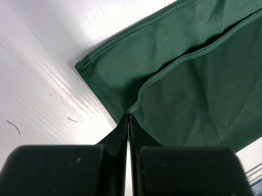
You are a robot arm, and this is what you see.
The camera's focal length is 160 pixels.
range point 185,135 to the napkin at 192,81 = 8.3 cm
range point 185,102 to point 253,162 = 26.4 cm
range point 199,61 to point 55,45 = 14.8 cm
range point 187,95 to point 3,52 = 18.8 cm
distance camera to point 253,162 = 33.5 cm
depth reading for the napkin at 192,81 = 19.2 cm
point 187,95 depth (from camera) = 19.9 cm
